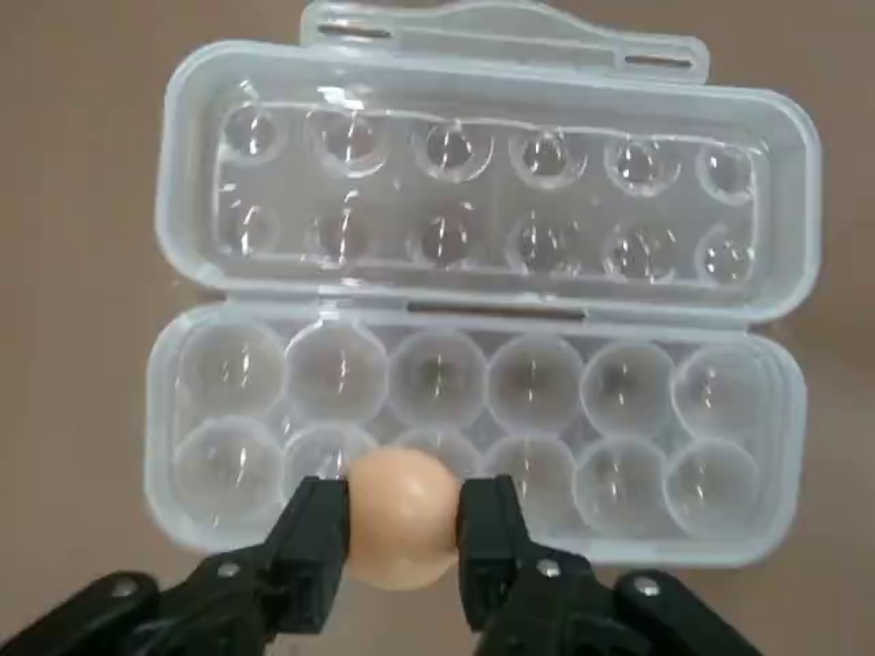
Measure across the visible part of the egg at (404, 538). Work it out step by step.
Actual size ≈ 3.5 cm
Edge pixels: (404, 448), (404, 589)
Apparent size = 589 − 448 = 141 px
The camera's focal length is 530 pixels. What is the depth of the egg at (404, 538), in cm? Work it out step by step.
Distance from the camera = focal length × actual size ÷ apparent size = 530 × 3.5 ÷ 141 = 13.2 cm
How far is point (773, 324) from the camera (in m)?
0.280
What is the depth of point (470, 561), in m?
0.107
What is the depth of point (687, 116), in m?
0.257
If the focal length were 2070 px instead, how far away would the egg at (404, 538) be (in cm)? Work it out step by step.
Distance from the camera = focal length × actual size ÷ apparent size = 2070 × 3.5 ÷ 141 = 51.4 cm
